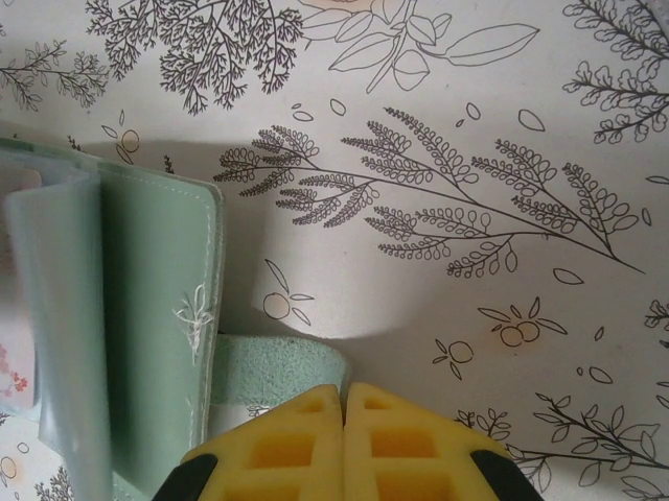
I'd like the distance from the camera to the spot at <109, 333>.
120 millimetres.

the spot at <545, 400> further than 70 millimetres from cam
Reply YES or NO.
YES.

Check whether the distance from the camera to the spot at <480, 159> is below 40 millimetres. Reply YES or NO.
NO.

